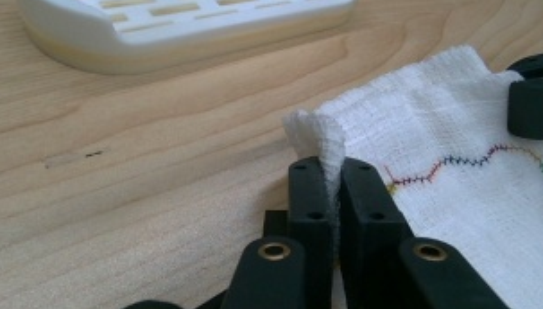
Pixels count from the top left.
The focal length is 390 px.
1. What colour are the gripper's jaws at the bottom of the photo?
The gripper's jaws are black.
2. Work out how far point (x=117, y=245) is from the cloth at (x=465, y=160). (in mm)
~116 mm
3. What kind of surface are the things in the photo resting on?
A light wooden surface
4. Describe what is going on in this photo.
A gripper is pinching the edge of a piece of fabric with a line of zigzag stitching on it. Part of another black gripper or tool shows at the right edge. Behind them, a plastic object with slots in it is partly in view at the top.
